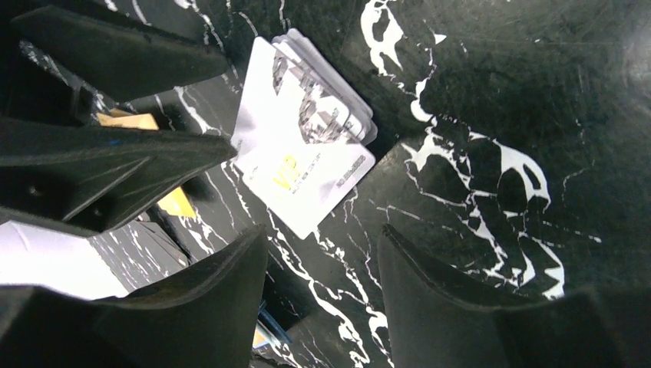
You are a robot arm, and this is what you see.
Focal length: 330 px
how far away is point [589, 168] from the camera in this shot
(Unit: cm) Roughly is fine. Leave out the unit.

11

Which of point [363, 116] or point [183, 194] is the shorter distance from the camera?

point [363, 116]

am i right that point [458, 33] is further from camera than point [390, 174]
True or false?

False.

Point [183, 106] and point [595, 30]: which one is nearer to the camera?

point [595, 30]

